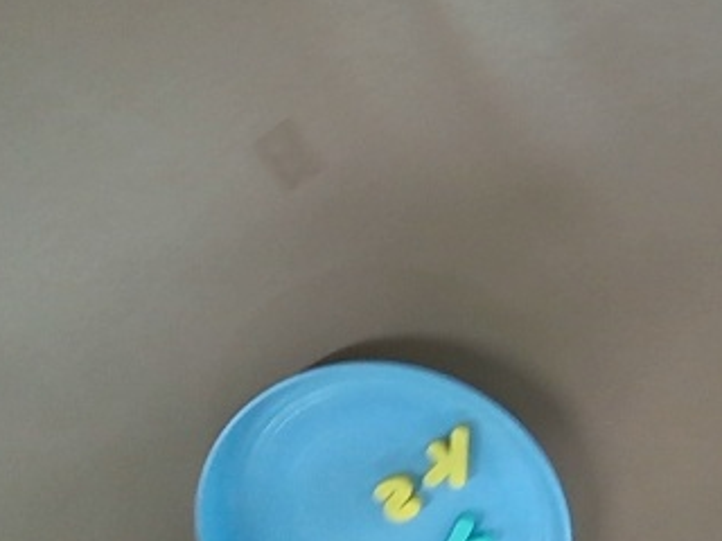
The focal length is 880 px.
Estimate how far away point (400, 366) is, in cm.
42.5
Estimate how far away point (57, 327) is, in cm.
46.2
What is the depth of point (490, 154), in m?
0.42
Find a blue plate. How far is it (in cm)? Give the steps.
Pixel: (386, 539)
Edges: (197, 530), (569, 530)
Size in pixels = 569 - 197 = 372 px
True size ≈ 19.6 cm
Depth = focal length * true size / size in pixels = 880 * 19.6 / 372 = 46.4 cm
